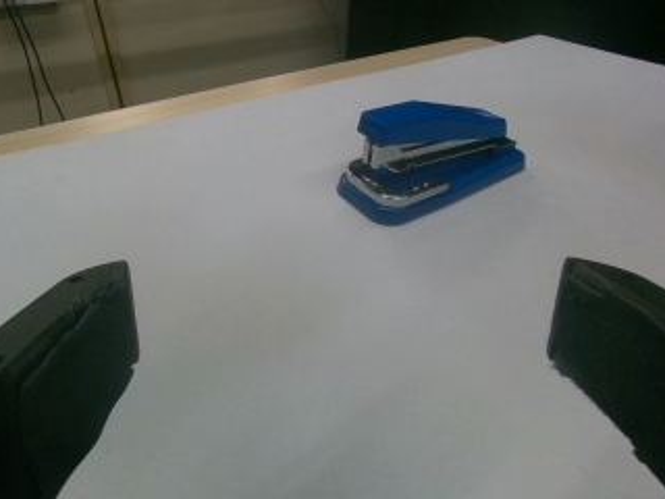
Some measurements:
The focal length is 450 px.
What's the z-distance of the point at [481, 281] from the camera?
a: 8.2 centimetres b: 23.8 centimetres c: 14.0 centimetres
b: 23.8 centimetres
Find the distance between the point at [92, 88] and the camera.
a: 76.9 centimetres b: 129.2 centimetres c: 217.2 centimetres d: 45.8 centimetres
b: 129.2 centimetres
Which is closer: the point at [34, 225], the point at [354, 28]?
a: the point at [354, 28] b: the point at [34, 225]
b: the point at [34, 225]
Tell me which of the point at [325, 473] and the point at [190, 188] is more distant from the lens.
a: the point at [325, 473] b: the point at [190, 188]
b: the point at [190, 188]
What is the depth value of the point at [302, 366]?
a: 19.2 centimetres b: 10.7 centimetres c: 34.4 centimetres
a: 19.2 centimetres
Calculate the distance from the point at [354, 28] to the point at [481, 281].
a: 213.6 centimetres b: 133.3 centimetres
b: 133.3 centimetres
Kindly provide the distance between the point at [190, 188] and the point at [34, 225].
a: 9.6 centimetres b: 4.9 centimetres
a: 9.6 centimetres
